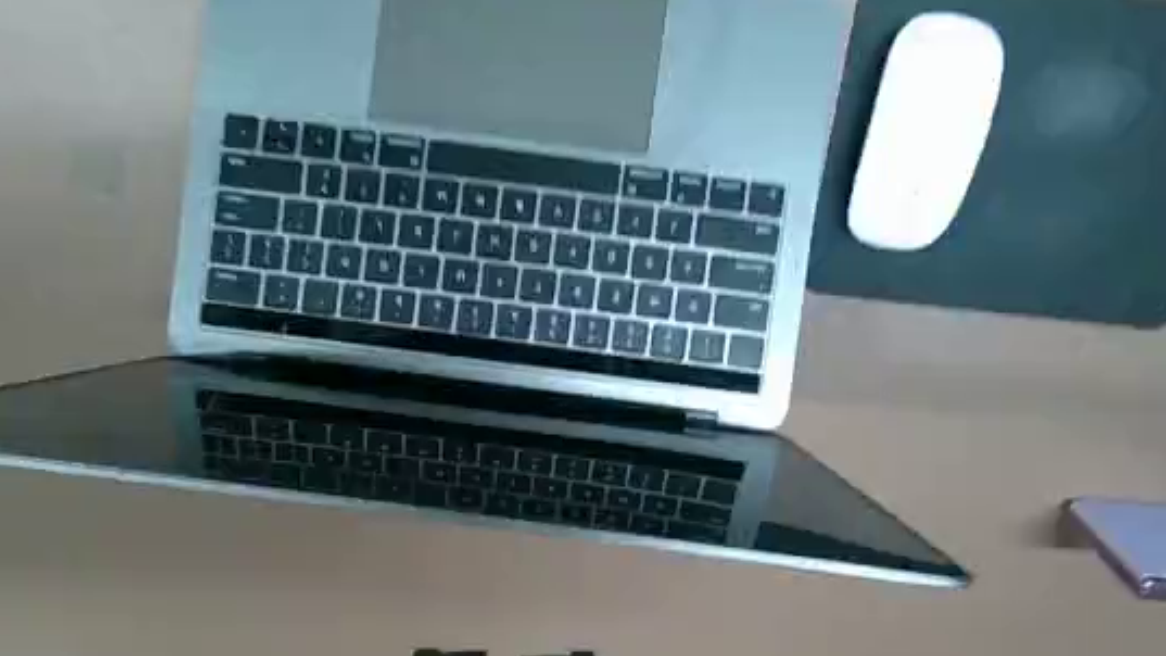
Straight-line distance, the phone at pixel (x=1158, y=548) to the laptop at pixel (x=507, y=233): 39.7 cm.
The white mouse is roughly 5.8 cm across.
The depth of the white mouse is 41.2 cm.
